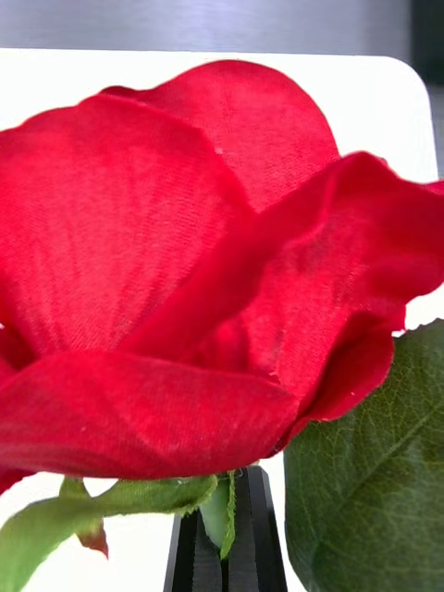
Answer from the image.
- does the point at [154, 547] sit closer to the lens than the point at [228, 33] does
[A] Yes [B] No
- [A] Yes
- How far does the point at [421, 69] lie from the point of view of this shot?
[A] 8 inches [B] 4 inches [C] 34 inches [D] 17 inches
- [D] 17 inches
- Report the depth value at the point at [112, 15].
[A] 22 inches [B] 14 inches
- [B] 14 inches
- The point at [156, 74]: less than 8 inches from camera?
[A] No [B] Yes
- [A] No
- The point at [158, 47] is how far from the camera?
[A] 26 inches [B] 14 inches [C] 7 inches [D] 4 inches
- [B] 14 inches
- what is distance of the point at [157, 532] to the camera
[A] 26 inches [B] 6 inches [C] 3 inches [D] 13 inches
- [D] 13 inches
